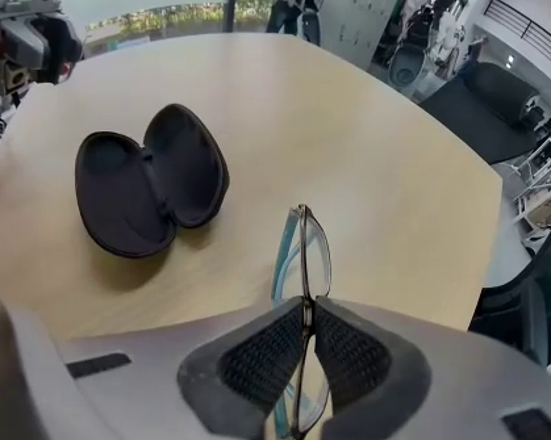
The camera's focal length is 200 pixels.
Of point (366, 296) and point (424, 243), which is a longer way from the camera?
point (424, 243)
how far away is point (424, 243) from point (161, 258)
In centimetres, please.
about 28.1 centimeters
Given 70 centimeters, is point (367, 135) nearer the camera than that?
yes
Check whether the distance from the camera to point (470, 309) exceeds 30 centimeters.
no
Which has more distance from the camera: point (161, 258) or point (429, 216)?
point (429, 216)
